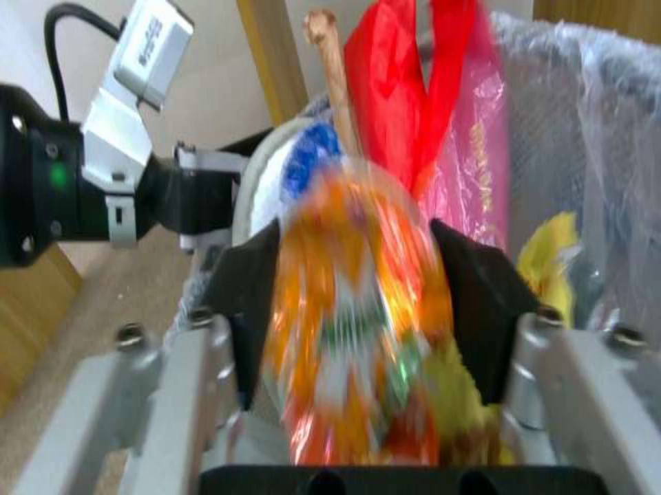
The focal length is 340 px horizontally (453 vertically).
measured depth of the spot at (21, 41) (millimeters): 882
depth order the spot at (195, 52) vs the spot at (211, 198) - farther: spot at (195, 52)
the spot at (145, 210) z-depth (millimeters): 186
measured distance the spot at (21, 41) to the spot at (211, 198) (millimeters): 1103
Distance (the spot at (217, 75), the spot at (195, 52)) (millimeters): 69
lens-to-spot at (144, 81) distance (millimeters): 161
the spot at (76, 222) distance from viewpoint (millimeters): 177
